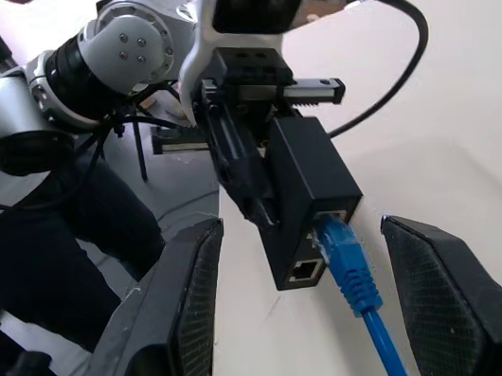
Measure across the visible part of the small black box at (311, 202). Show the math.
Physical size ≈ 6.8 cm
Endpoints: (306, 286), (317, 120)
Apparent size = √((317 − 306)² + (286 − 120)²) = 166 px
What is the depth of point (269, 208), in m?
0.144
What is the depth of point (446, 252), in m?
0.074
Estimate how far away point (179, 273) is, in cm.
7.1
